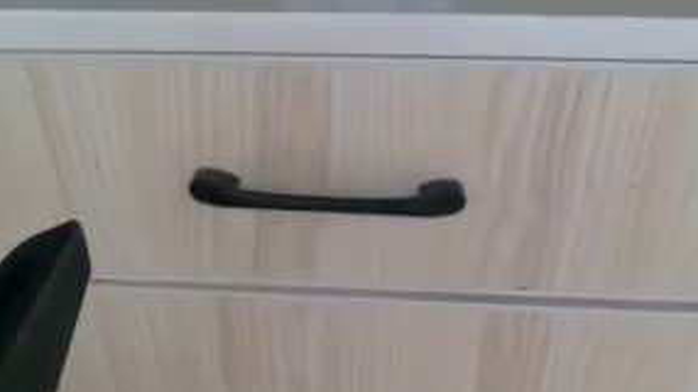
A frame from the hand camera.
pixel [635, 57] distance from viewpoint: 30.6 cm
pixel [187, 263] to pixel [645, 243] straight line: 21.1 cm
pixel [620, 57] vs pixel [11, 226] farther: pixel [11, 226]
